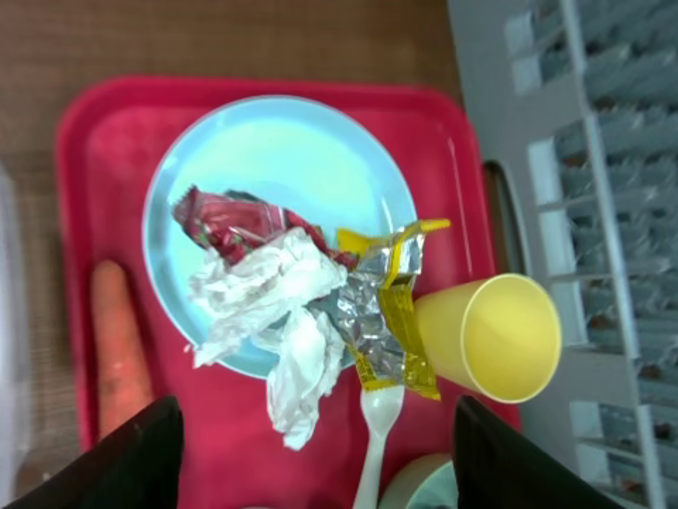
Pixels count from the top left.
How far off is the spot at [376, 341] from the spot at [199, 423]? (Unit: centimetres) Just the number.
12.1

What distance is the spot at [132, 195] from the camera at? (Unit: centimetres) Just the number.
27.9

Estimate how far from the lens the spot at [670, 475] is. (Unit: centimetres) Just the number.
33.6

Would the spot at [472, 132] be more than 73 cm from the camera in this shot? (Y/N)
N

